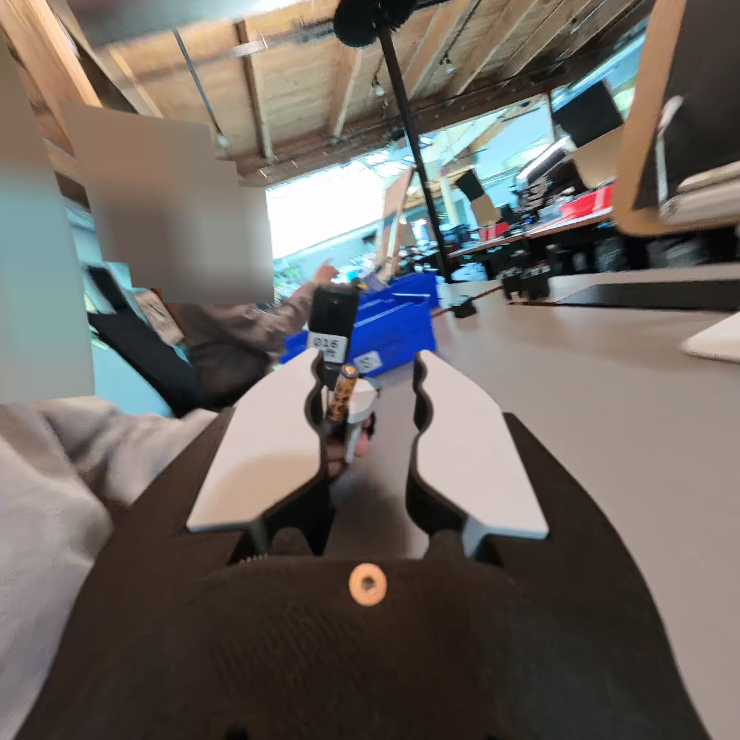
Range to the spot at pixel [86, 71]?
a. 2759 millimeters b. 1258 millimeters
a.
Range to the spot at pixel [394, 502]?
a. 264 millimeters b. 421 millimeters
a.
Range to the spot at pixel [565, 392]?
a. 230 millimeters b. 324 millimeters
b.
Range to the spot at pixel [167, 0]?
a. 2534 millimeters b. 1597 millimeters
b.
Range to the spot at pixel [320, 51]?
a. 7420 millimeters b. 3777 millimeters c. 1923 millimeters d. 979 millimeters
b.
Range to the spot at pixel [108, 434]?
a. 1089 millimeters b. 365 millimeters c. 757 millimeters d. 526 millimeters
b.
